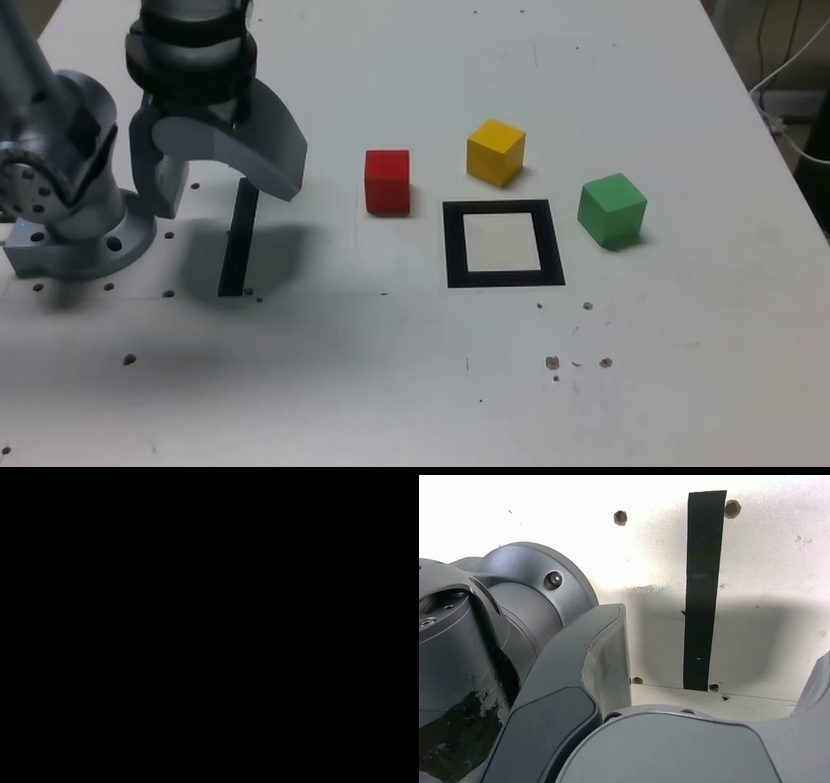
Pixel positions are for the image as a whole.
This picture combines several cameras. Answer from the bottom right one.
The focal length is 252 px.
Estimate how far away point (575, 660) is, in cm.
8.2
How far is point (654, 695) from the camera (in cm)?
22.8
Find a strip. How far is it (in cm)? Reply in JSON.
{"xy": [702, 590], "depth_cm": 16.5}
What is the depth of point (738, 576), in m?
0.155
